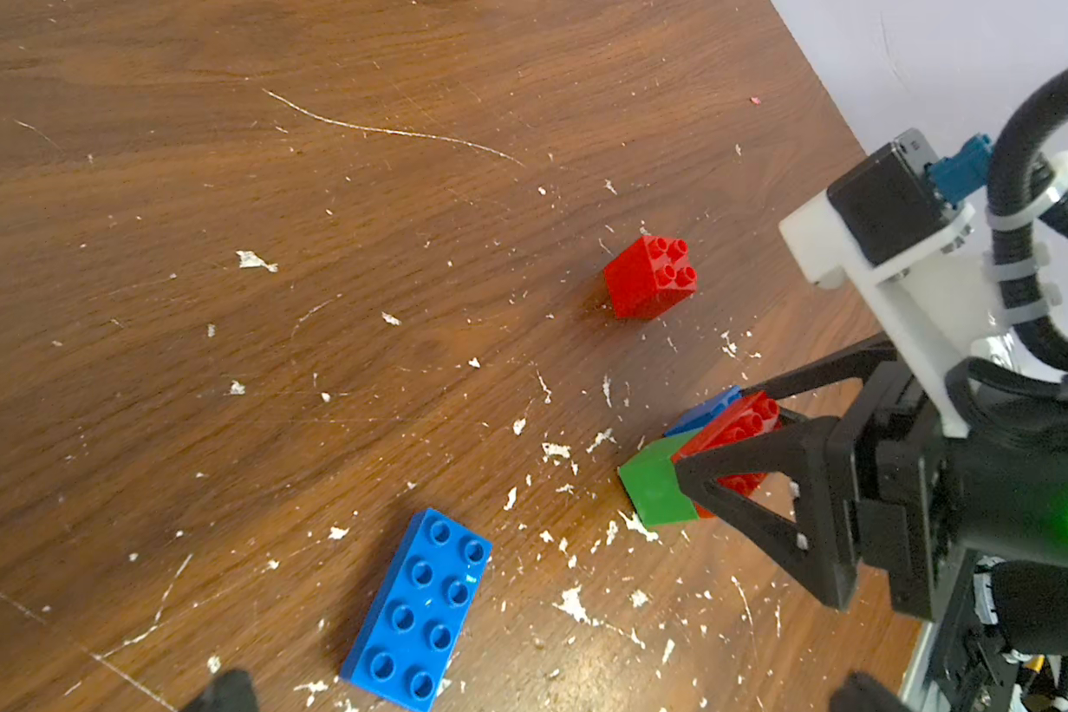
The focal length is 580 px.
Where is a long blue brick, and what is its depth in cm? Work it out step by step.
Position in the image: (395, 664)
Edge pixels: (380, 591), (461, 629)
Apparent size = sqrt((461 - 380)^2 + (629 - 591)^2) = 89 px
Actual size ≈ 3.4 cm
Distance = focal length * actual size / apparent size = 580 * 3.4 / 89 = 22.2 cm
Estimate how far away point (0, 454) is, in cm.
18.6
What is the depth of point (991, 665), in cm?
41.6
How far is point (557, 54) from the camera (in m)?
0.41
